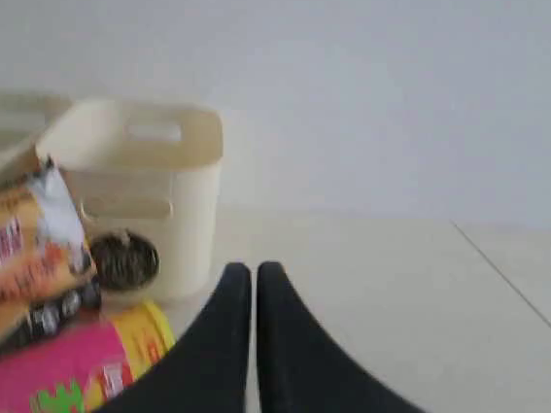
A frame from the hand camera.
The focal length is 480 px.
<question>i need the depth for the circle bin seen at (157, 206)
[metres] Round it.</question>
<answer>0.44m</answer>
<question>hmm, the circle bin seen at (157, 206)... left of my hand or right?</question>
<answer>left</answer>
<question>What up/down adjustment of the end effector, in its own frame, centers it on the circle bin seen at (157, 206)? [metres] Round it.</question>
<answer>0.12m down</answer>
